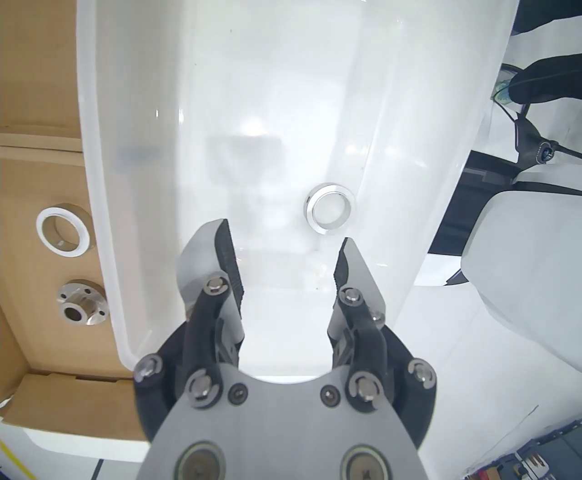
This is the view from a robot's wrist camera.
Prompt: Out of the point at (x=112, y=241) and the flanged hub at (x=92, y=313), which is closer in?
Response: The point at (x=112, y=241)

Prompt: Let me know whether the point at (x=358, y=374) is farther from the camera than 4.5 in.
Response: No

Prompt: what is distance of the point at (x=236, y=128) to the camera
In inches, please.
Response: 7.1 in

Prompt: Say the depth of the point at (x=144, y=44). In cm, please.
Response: 11.7 cm

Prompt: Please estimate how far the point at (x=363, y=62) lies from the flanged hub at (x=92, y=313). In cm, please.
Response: 35.3 cm

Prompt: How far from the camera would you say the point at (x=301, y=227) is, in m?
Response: 0.224 m

